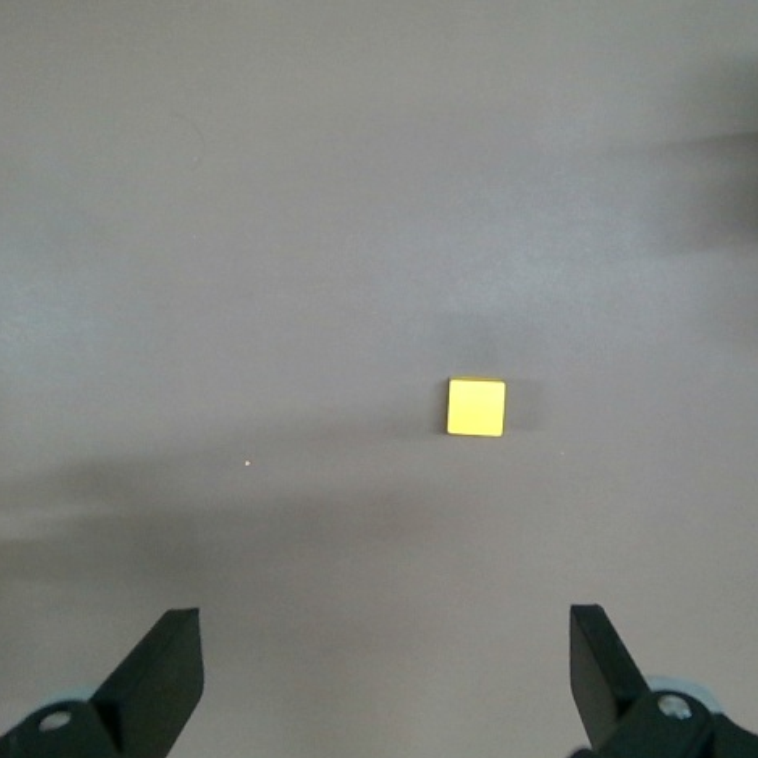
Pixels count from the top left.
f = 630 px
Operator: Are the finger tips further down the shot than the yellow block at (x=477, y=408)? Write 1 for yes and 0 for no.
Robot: 1
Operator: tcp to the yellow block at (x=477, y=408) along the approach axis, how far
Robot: Around 401mm
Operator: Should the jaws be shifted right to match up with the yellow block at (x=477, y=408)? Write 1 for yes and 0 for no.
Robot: 1
